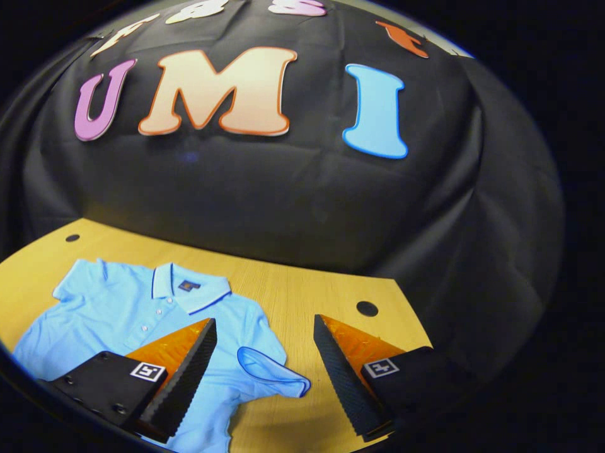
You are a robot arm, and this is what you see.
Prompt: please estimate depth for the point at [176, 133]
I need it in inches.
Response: roughly 12.8 inches

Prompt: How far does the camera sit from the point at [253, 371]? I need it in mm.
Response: roughly 202 millimetres

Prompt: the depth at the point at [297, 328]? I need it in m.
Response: roughly 0.304 metres

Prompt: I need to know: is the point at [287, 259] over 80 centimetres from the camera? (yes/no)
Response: no

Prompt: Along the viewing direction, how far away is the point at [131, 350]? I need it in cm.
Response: roughly 15.0 centimetres

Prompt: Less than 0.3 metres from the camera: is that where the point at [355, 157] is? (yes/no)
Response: no

